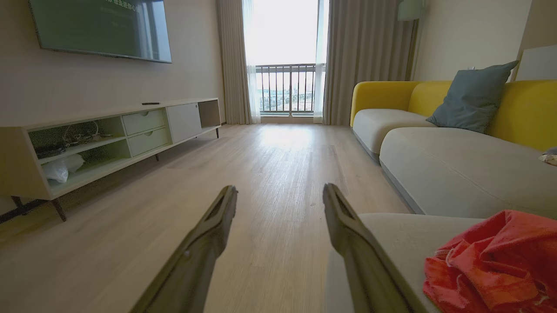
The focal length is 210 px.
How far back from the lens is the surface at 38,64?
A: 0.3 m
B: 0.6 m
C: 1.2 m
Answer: C
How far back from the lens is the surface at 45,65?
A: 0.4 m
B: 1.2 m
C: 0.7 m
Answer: B
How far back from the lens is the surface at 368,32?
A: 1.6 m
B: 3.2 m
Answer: B
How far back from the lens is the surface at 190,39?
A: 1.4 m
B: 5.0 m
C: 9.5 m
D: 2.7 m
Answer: D
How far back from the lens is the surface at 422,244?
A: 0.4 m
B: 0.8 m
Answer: A
